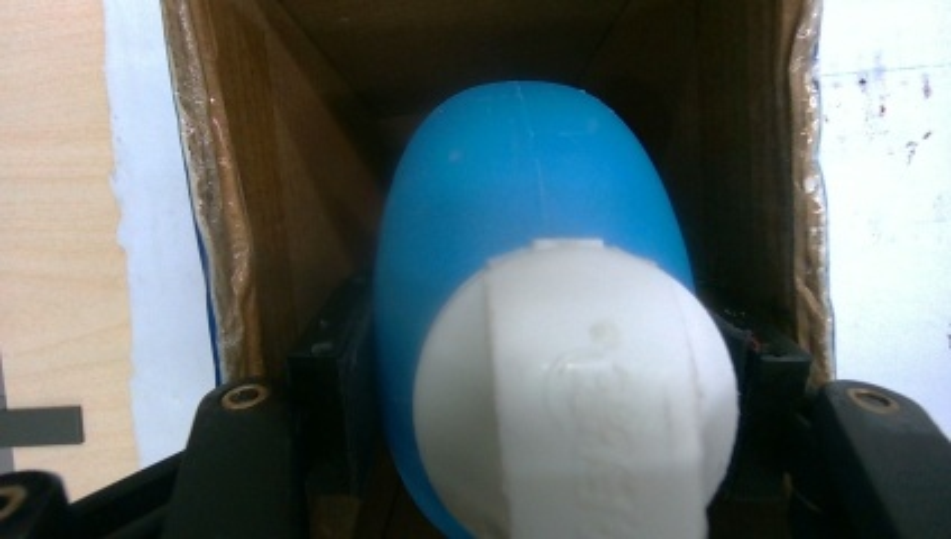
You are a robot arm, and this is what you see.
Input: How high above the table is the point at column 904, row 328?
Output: about 0.0 cm
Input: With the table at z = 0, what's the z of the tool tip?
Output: about 13.6 cm
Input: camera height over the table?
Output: about 24.9 cm
